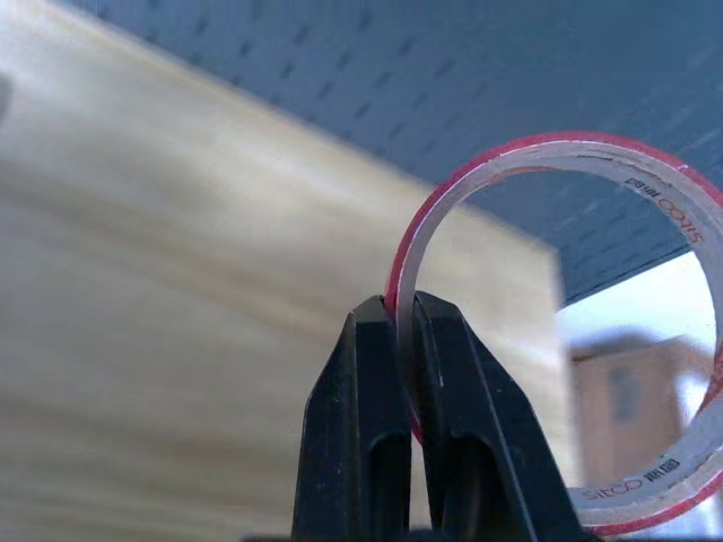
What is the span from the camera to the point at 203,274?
21.0cm

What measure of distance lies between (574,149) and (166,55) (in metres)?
0.239

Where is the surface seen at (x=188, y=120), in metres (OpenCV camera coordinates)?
(-0.093, -0.085, 0.247)

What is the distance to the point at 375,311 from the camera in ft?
0.280

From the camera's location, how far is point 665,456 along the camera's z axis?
93 mm

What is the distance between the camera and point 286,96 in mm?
264

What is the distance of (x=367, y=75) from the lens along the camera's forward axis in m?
0.245

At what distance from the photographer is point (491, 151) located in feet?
0.309

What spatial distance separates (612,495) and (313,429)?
7.0cm

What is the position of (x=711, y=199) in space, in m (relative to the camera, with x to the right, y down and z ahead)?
(0.074, -0.015, 0.091)

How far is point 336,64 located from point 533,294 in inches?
8.29

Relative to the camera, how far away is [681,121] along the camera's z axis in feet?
0.806

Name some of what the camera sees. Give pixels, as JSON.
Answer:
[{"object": "tape", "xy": [565, 329]}]

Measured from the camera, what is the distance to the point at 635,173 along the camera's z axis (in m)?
0.094

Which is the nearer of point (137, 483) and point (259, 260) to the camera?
point (137, 483)

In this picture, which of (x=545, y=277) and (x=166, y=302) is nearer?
(x=166, y=302)

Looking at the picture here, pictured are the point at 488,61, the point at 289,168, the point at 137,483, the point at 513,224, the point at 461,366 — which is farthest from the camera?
the point at 513,224

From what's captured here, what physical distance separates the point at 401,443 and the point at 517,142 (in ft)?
0.217
